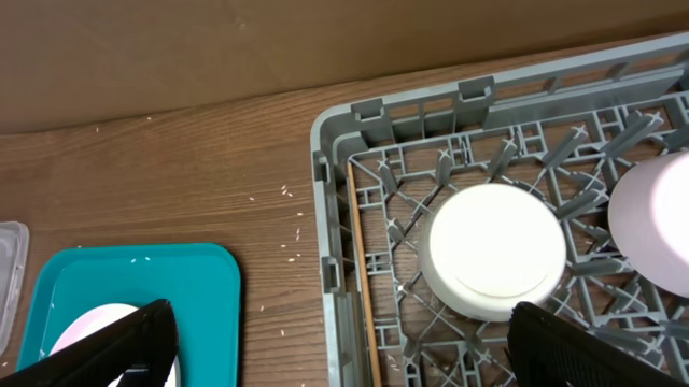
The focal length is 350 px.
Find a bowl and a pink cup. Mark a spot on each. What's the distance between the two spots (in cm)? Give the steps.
Bowl: pixel (496, 249), depth ≈ 26.3 cm
Pink cup: pixel (656, 220), depth ≈ 24.6 cm
Offset in the image plane ≈ 11.0 cm
Depth offset = 26.3 − 24.6 = 1.7 cm
Total distance = √(offset in the image plane² + depth offset²) = √(11.0² + 1.7²) = 11.1 cm
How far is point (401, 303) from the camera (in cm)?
35.5
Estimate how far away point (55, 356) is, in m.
0.063
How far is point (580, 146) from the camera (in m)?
0.342
